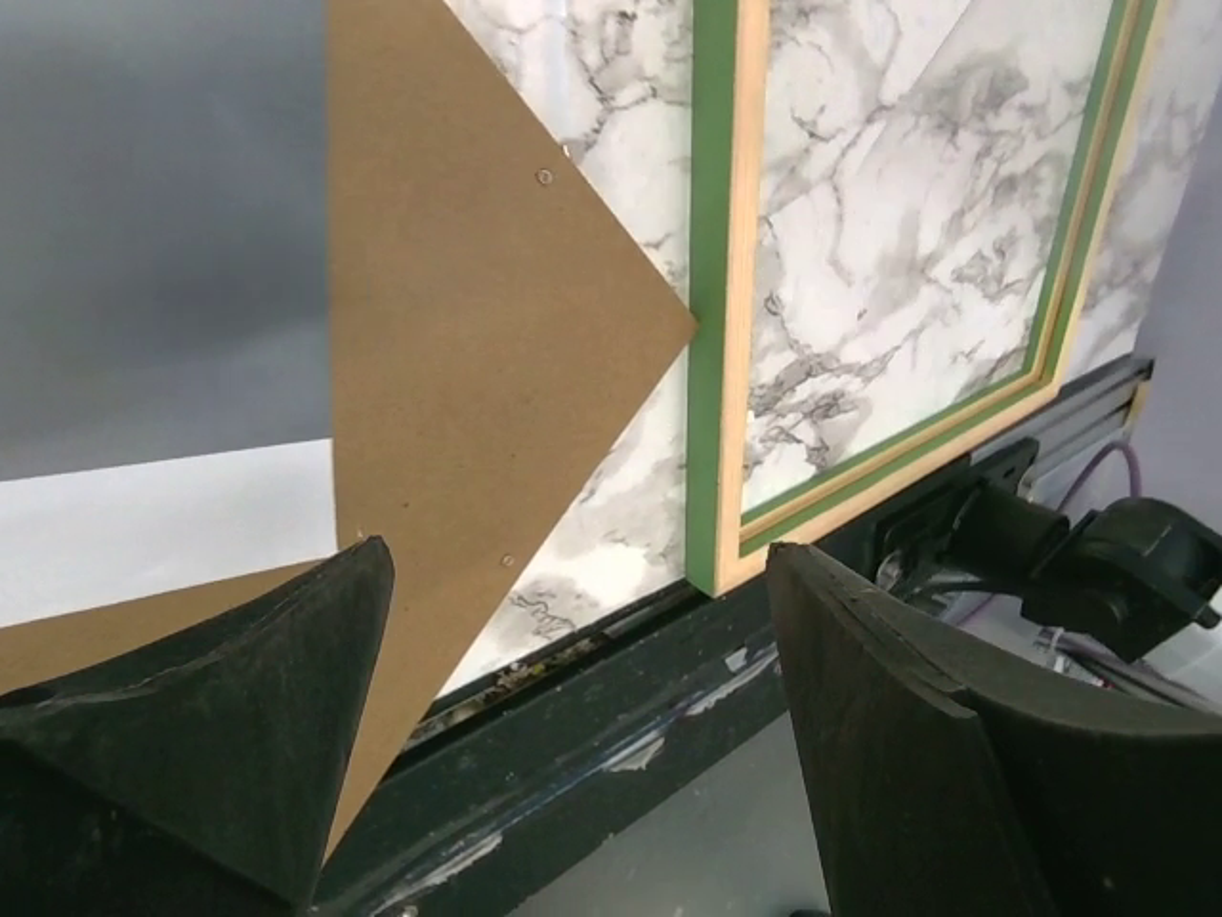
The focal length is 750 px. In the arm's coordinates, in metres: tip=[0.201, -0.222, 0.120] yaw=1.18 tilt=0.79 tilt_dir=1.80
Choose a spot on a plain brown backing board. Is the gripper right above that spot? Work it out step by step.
Plain brown backing board: at (506, 329)
Going straight down, the gripper lands at: (374, 414)
Offset right in the picture ≈ 0.046 m
Offset up in the picture ≈ 0.018 m
Picture right, in the arm's axes = (cos(yaw), sin(yaw)) = (cos(1.18), sin(1.18)) = (0.381, 0.925)
Picture up, in the arm's axes = (-sin(yaw), cos(yaw)) = (-0.925, 0.381)
Move = offset right × picture right + offset up × picture up = 0.046 × (0.381, 0.925) + 0.018 × (-0.925, 0.381) = (0.001, 0.049) m
Target = tip + move = (0.201, -0.222) + (0.001, 0.049) = (0.202, -0.173) m
Distance to move = √(0.001² + 0.049²) = 0.049 m
Lined up (within 0.02 m)? 0.049 ≥ 0.02, so no
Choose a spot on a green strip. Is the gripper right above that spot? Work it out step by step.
Green strip: at (718, 128)
Going straight down, the gripper lands at: (374, 414)
Offset right in the picture ≈ 0.127 m
Offset up in the picture ≈ 0.075 m
Picture right, in the arm's axes = (cos(yaw), sin(yaw)) = (cos(1.18), sin(1.18)) = (0.381, 0.925)
Picture up, in the arm's axes = (-sin(yaw), cos(yaw)) = (-0.925, 0.381)
Move = offset right × picture right + offset up × picture up = 0.127 × (0.381, 0.925) + 0.075 × (-0.925, 0.381) = (-0.021, 0.146) m
Target = tip + move = (0.201, -0.222) + (-0.021, 0.146) = (0.180, -0.076) m
Distance to move = √((-0.021)² + 0.146²) = 0.148 m
Lined up (within 0.02 m)? 0.148 ≥ 0.02, so no
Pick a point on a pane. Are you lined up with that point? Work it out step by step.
Pane: at (923, 132)
Going straight down, the gripper lands at: (374, 414)
Offset right in the picture ≈ 0.274 m
Offset up in the picture ≈ 0.071 m
Picture right, in the arm's axes = (cos(yaw), sin(yaw)) = (cos(1.18), sin(1.18)) = (0.381, 0.925)
Picture up, in the arm's axes = (-sin(yaw), cos(yaw)) = (-0.925, 0.381)
Move = offset right × picture right + offset up × picture up = 0.274 × (0.381, 0.925) + 0.071 × (-0.925, 0.381) = (0.039, 0.281) m
Target = tip + move = (0.201, -0.222) + (0.039, 0.281) = (0.240, 0.059) m
Distance to move = √(0.039² + 0.281²) = 0.284 m
Lined up (within 0.02 m)? 0.284 ≥ 0.02, so no
